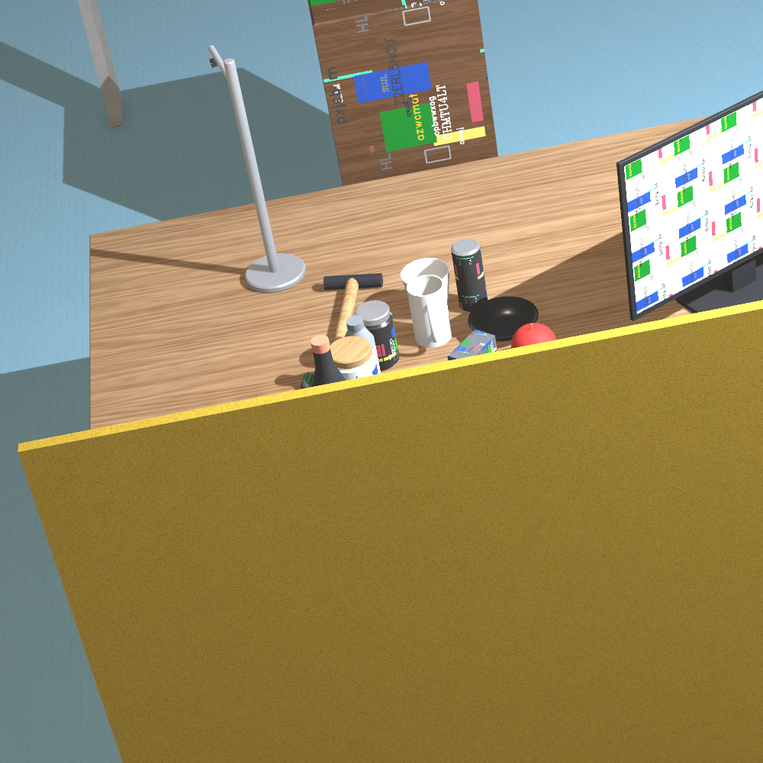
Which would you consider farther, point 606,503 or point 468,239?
point 468,239

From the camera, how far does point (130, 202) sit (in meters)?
5.379

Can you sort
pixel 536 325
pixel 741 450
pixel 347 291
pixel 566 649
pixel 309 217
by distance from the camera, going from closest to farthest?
pixel 741 450
pixel 566 649
pixel 536 325
pixel 347 291
pixel 309 217

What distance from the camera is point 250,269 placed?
151.01 inches

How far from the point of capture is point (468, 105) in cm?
455.7

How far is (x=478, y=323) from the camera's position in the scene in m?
3.587

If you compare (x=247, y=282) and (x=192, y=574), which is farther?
(x=247, y=282)

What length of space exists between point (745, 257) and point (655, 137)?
23.33 inches

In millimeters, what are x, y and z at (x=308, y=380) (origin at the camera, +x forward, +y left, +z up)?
(3518, 130, 2)

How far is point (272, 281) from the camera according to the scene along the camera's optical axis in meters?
3.791

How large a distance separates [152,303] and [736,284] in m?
1.113

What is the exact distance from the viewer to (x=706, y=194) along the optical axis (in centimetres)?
337.7

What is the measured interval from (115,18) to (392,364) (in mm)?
3111

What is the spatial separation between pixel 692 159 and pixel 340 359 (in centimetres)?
68.1

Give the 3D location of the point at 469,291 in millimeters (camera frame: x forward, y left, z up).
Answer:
(3602, -161, 163)

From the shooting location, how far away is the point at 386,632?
3150 mm

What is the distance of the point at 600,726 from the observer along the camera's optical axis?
10.950 ft
